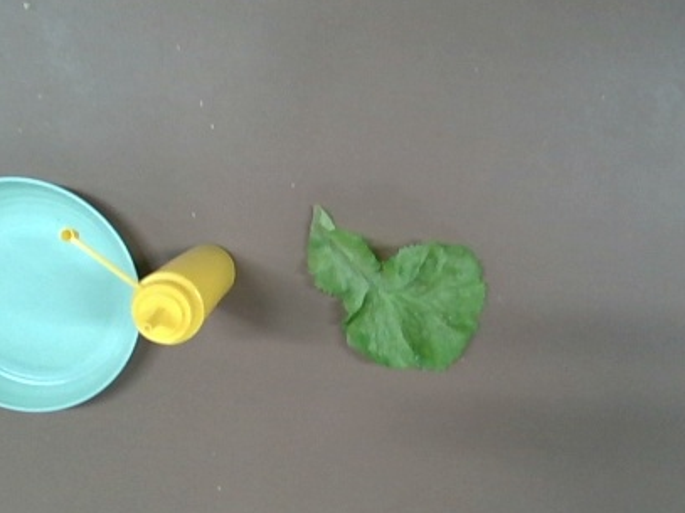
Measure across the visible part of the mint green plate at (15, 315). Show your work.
Physical size: about 19.7 cm
Opposite edges: (21, 179), (21, 409)
Apparent size = 409 - 179 = 230 px
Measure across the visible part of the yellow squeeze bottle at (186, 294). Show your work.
Physical size: about 4.2 cm
Opposite edges: (160, 268), (206, 315)
Apparent size = sqrt((206 - 160)^2 + (315 - 268)^2) = 66 px
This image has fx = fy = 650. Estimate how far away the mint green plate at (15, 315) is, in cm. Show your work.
Distance = focal length * physical size / apparent size = 650 * 19.7 / 230 = 55.7 cm
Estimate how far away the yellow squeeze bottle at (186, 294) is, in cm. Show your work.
Distance = focal length * physical size / apparent size = 650 * 4.2 / 66 = 41.4 cm
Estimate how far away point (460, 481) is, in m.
0.59
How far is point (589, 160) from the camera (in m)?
0.52
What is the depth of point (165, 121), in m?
0.53
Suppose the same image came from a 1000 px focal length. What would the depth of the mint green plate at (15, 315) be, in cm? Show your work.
Distance = focal length * physical size / apparent size = 1000 * 19.7 / 230 = 85.7 cm
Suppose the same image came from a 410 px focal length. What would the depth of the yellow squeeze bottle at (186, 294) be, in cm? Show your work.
Distance = focal length * physical size / apparent size = 410 * 4.2 / 66 = 26.1 cm
